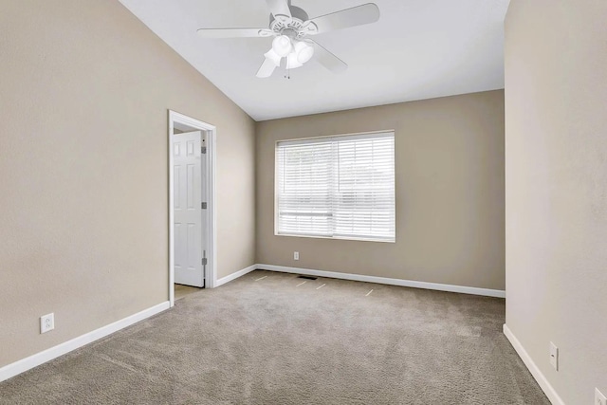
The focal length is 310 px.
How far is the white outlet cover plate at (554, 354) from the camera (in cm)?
180.2
